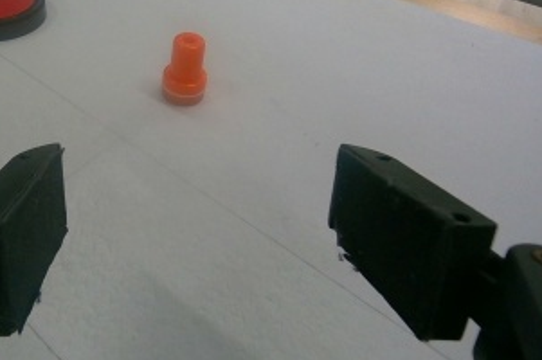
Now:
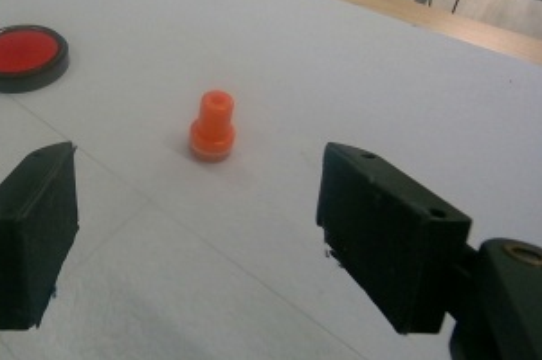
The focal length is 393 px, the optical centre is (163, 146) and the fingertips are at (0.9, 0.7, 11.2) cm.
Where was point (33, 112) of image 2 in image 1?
[7, 58]
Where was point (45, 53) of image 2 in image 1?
[22, 4]
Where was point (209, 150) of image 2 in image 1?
[181, 92]
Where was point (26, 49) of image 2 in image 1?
[2, 1]
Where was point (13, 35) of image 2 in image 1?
out of view
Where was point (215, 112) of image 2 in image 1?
[186, 51]
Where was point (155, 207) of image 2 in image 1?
[129, 144]
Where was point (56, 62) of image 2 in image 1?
[32, 13]
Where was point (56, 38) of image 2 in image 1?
out of view
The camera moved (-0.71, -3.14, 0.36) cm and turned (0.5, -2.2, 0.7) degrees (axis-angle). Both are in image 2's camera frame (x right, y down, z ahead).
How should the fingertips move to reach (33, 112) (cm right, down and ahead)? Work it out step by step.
In image 1: (7, 58)
Lens distortion: small
Corrected for the turn = (7, 58) rotated by (-0.5, 2.2, -0.7) degrees = (23, 65)
Disparity in y = 65 − 112 = -47 px
Pixels from centre = 65 − 146 = -81 px
Depth = (focal length × move down − pixels from centre × move ahead) ÷ disparity = (393 × (-3.14) − (-81) × 0.36) ÷ (-47) = (-1234.02 − (-29.16)) ÷ (-47) = -1204.86 ÷ (-47) = 25.6 cm
Right of the camera = (x − centre x) × depth ÷ focal length = (33 − 163) × 25.6 ÷ 393 = -8.5 cm
Down from the camera = (y − centre y) × depth ÷ focal length = (112 − 146) × 25.6 ÷ 393 = -2.2 cm
Offset = (right, down, depth) − fingertips = (-8.5, -2.2, 25.6) − (0.9, 0.7, 11.2) = (-9.4, -2.9, 14.4) cm
Would closing now pinch that exact spot? no
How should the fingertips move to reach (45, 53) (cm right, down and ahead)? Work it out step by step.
In image 1: (22, 4)
Lens distortion: small
Corrected for the turn = (22, 4) rotated by (-0.5, 2.2, -0.7) degrees = (38, 11)
Disparity in y = 11 − 53 = -42 px
Pixels from centre = 11 − 146 = -135 px
Depth = (focal length × move down − pixels from centre × move ahead) ÷ disparity = (393 × (-3.14) − (-135) × 0.36) ÷ (-42) = (-1234.02 − (-48.6)) ÷ (-42) = -1185.42 ÷ (-42) = 28.2 cm
Right of the camera ≈ -8.4 cm
Down from the camera ≈ -6.8 cm
Offset = (right, down, depth) − fingertips = (-8.4, -6.8, 28.2) − (0.9, 0.7, 11.2) = (-9.3, -7.5, 17.0) cm
Would closing now pinch that exact spot? no
